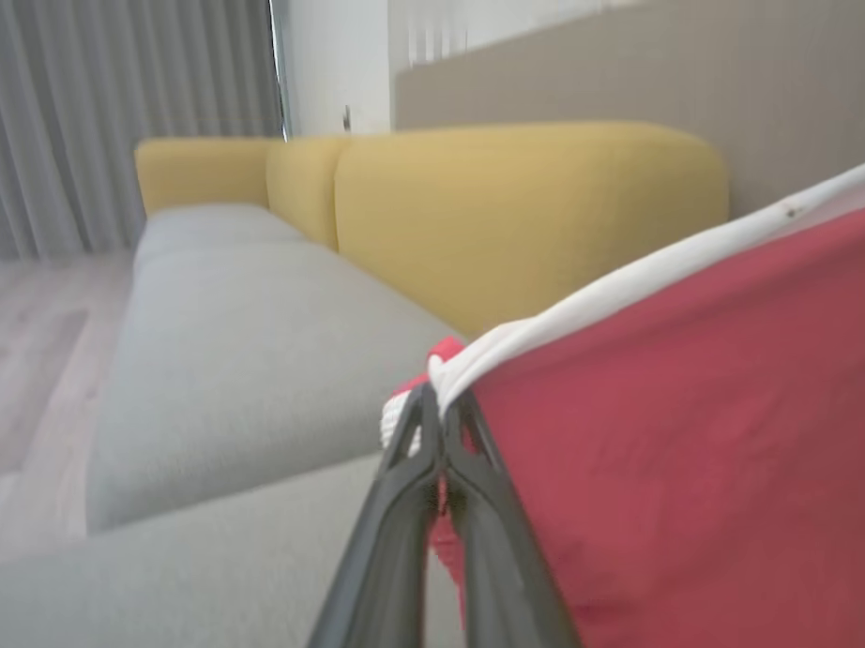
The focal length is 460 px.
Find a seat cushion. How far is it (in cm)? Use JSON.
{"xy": [273, 343], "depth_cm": 68.7}
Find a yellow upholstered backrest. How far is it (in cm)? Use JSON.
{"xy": [494, 214], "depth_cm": 74.3}
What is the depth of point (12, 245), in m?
2.80
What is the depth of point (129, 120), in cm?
288.1
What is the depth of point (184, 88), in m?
2.96
